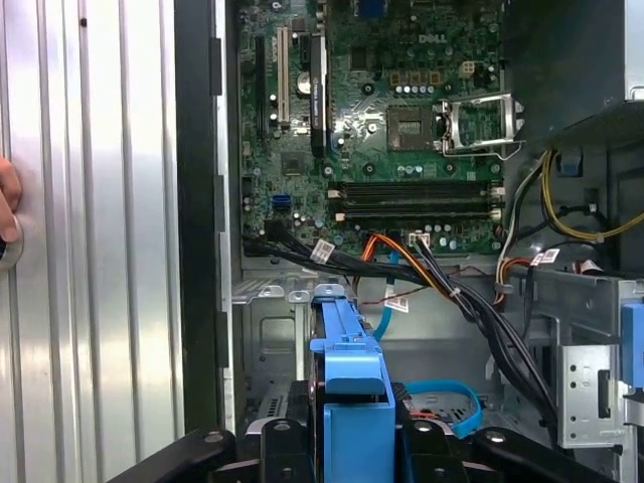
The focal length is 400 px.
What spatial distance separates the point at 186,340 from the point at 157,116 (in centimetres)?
26.6

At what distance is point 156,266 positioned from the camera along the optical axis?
0.392 metres

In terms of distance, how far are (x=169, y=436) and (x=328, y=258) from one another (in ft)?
0.836

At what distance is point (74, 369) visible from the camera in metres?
0.393

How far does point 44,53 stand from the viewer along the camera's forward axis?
39.2 cm

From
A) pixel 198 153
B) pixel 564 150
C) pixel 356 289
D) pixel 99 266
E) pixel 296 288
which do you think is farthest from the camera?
pixel 99 266

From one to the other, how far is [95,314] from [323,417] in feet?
1.159

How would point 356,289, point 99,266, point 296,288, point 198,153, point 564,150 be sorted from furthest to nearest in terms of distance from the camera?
point 99,266, point 564,150, point 356,289, point 296,288, point 198,153

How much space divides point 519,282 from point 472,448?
267 mm

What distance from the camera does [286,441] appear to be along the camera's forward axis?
0.333 feet

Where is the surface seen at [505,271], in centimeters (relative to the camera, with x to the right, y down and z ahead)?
(16.6, 2.1, 35.7)

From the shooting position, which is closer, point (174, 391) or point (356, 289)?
point (356, 289)

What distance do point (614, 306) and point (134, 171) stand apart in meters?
0.407

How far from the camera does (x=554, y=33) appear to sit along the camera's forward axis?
0.298 m

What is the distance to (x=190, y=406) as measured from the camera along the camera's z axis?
21.8 centimetres

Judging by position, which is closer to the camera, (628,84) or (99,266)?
(628,84)

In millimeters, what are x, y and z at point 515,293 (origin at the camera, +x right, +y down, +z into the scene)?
(169, 40, 344)

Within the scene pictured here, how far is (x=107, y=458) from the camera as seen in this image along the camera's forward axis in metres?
0.394

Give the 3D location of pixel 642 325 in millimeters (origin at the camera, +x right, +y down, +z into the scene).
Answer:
(181, 44, 222)

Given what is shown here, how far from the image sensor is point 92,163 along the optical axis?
1.286 ft

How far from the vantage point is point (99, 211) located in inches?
15.45

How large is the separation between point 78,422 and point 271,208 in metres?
0.288

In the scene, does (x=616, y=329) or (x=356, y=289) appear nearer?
(x=616, y=329)
